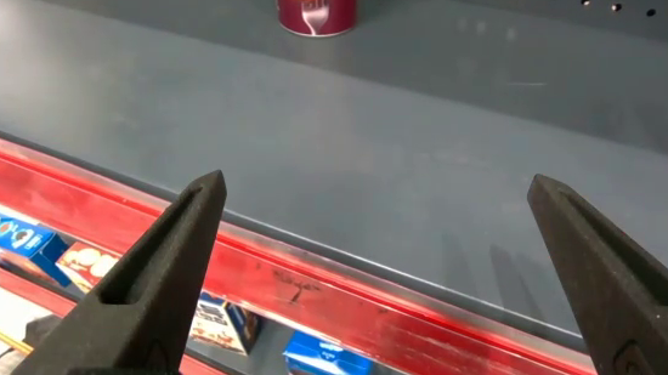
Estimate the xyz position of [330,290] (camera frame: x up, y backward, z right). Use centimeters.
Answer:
(-4.8, -18.4, -0.1)

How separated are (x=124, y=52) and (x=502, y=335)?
0.300 metres

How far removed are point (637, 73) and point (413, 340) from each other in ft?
0.831

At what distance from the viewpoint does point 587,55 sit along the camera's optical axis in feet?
0.948

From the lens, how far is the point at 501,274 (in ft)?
0.575

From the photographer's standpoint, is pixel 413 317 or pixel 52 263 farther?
pixel 52 263

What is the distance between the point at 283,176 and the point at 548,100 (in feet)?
0.590

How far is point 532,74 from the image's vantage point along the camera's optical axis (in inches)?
10.78

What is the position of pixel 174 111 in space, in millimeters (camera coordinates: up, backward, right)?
(47, -252, -98)

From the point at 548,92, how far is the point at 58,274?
62.0cm

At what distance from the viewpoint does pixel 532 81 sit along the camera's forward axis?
0.881 feet

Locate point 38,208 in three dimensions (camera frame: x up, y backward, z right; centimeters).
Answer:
(-1.2, -23.9, -17.2)

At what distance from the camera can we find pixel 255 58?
0.949 ft

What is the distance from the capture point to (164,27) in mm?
316

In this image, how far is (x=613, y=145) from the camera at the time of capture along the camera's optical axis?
0.227m

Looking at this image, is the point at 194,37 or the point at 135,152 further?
the point at 194,37

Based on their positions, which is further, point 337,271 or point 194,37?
point 194,37

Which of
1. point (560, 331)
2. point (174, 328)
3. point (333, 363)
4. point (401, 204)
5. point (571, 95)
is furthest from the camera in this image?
point (333, 363)

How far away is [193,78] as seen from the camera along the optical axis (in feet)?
0.899

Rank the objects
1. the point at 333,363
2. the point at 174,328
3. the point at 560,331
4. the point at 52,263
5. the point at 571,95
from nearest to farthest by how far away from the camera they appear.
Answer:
1. the point at 174,328
2. the point at 560,331
3. the point at 571,95
4. the point at 333,363
5. the point at 52,263

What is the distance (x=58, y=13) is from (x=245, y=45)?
0.163 metres

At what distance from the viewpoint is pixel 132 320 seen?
0.071 m
